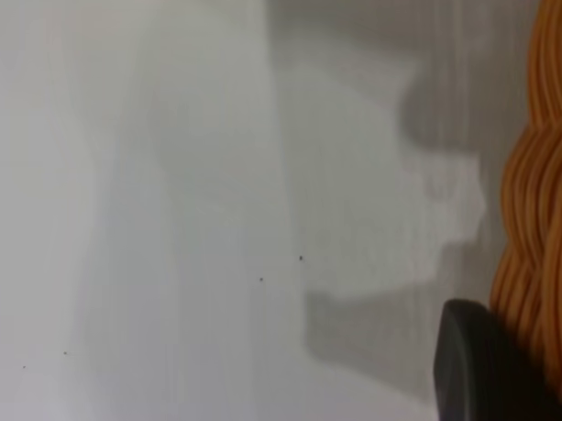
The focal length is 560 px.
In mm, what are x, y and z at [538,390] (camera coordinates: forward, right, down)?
(98, 45, 31)

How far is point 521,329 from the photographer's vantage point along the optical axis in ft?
0.361

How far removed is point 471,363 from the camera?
101mm

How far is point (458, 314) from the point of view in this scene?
12.3cm

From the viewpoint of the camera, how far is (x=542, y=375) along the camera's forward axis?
100 mm

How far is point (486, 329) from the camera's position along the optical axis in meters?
0.113

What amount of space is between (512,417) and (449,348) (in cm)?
3.2

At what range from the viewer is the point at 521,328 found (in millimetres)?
110

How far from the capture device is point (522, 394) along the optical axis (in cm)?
9.1

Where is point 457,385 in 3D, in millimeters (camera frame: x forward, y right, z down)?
(107, 34, 33)

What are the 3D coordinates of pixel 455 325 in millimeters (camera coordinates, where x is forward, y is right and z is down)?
(117, 36, 24)

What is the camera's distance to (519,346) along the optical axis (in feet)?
0.355

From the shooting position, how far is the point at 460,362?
0.346 feet

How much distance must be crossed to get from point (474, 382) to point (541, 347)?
1.8 cm
